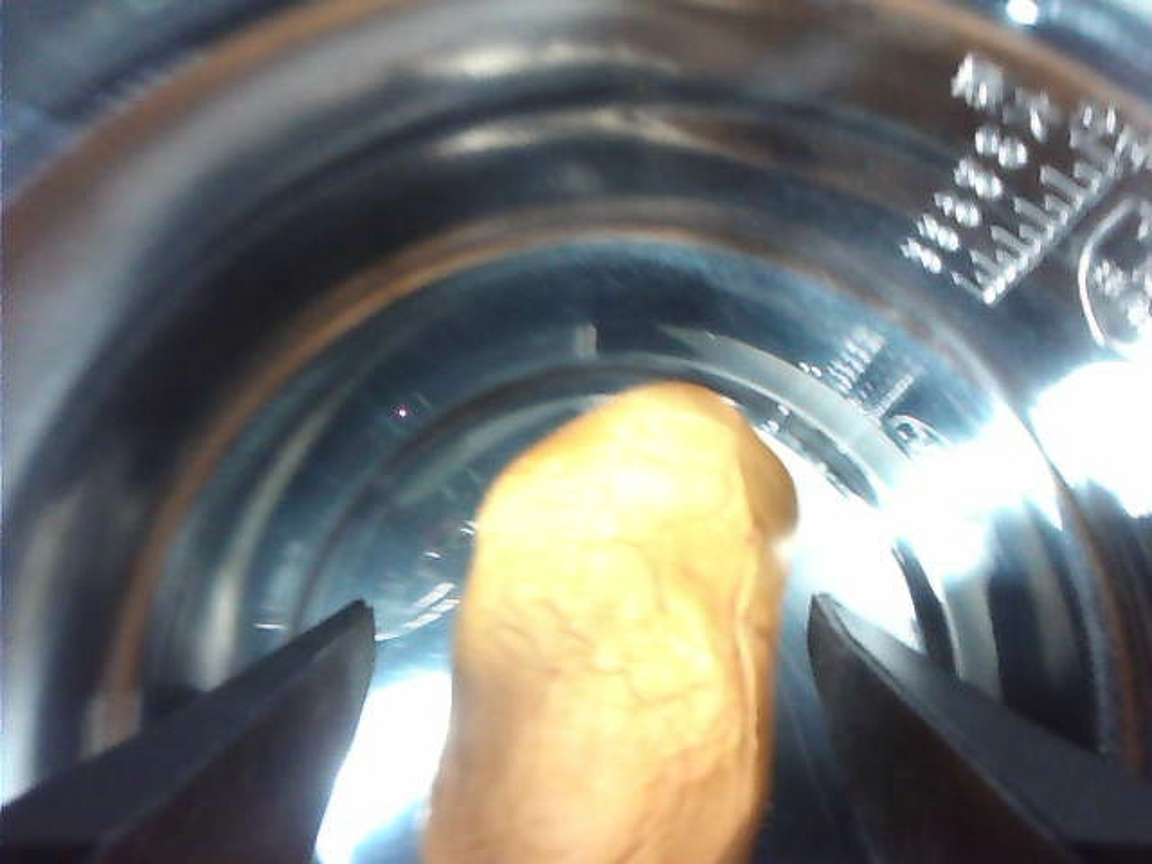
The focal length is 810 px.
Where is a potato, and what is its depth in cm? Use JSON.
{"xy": [609, 738], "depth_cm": 9.8}
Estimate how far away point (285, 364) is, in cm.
16.6
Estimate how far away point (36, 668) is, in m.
0.141
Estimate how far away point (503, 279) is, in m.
0.169
